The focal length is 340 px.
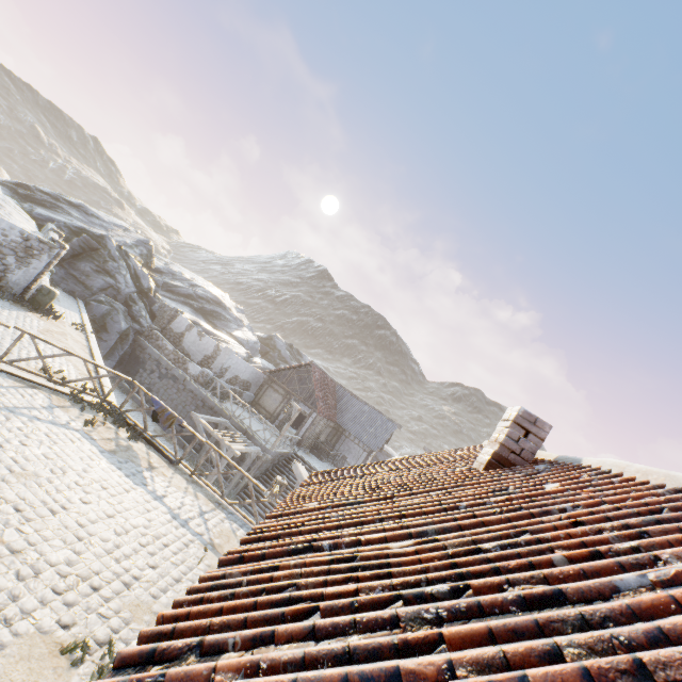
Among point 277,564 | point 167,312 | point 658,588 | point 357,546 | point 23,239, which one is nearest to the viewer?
point 658,588

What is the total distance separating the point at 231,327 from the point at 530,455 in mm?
37616

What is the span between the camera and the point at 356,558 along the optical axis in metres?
2.67

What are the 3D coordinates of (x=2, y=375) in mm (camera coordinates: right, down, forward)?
(-9317, 954, 9391)

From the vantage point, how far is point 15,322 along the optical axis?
13.1 metres

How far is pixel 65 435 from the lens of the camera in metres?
8.80

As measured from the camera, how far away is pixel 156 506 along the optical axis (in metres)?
8.55

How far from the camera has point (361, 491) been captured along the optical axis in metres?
5.12

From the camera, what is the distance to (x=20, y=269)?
14898 millimetres

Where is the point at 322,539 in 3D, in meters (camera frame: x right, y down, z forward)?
(-0.18, 1.90, 3.27)

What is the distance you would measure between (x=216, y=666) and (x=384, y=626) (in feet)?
2.78

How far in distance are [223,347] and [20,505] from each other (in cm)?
1906

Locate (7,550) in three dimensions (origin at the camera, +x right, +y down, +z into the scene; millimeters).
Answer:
(-5138, 3231, 5262)

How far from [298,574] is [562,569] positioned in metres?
1.74

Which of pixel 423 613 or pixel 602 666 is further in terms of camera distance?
pixel 423 613

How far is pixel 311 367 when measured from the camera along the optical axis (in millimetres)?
27734

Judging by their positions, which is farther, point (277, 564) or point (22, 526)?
point (22, 526)

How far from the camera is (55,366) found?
12.0m

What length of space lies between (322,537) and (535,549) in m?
1.85

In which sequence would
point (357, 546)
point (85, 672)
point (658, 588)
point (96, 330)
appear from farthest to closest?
point (96, 330), point (85, 672), point (357, 546), point (658, 588)

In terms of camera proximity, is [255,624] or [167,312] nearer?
[255,624]

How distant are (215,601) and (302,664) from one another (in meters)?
1.05

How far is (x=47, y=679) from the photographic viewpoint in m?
4.18
